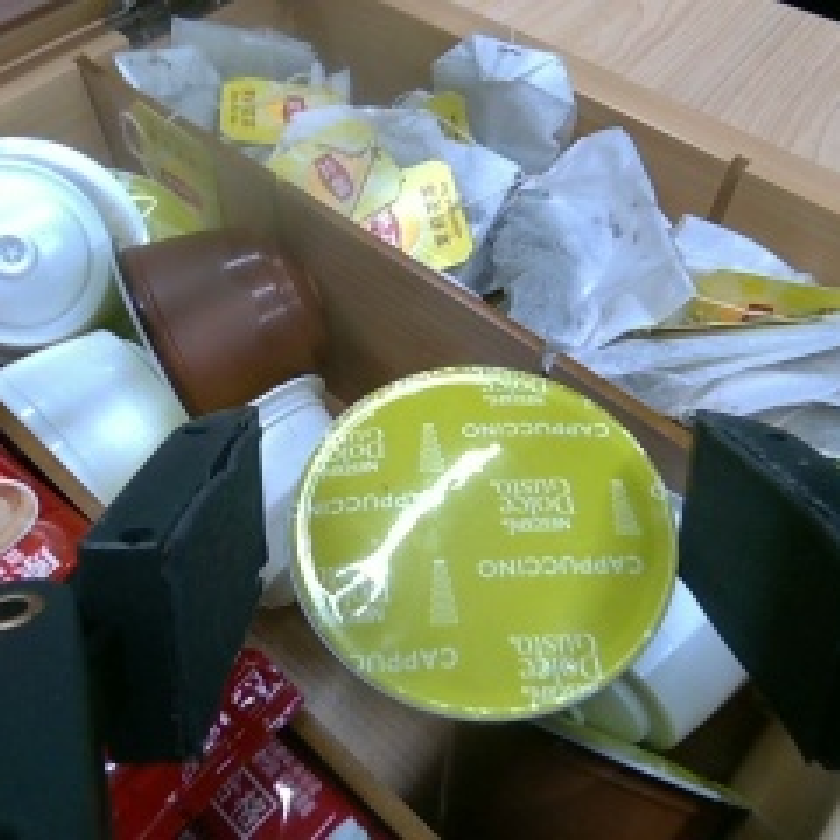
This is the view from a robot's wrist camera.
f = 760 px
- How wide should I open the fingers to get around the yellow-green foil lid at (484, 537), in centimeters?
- 5 centimeters.
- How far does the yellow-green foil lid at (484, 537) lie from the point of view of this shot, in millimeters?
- 91 millimeters.
